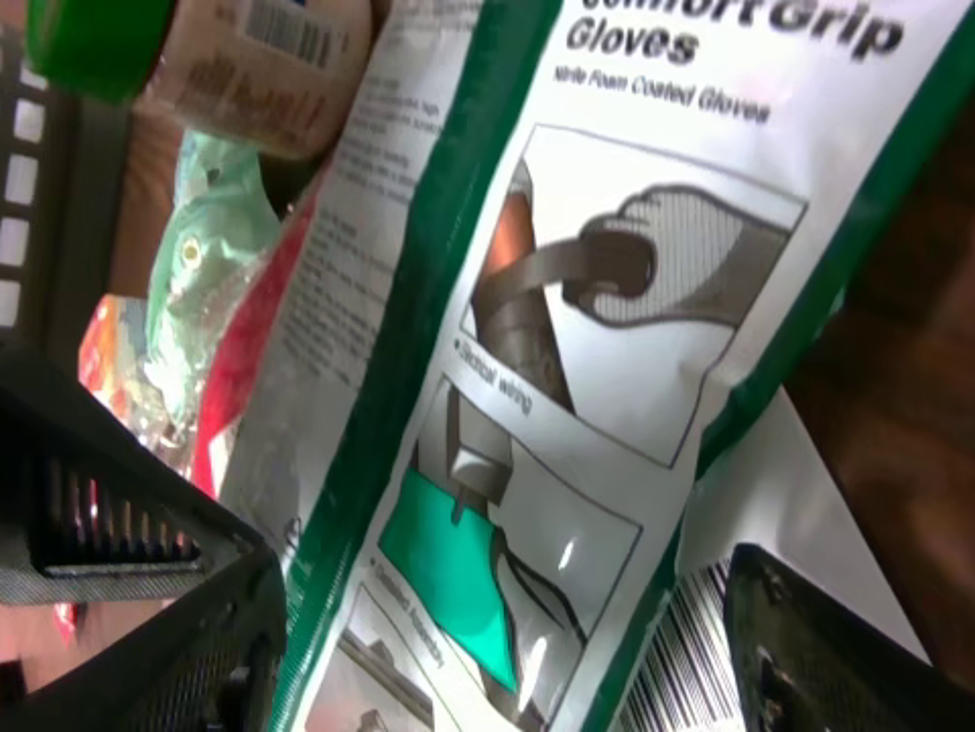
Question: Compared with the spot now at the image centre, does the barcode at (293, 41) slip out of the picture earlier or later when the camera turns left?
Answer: Later.

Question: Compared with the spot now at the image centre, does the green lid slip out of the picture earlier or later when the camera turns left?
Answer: Later.

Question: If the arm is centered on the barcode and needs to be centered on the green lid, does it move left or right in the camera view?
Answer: Left.

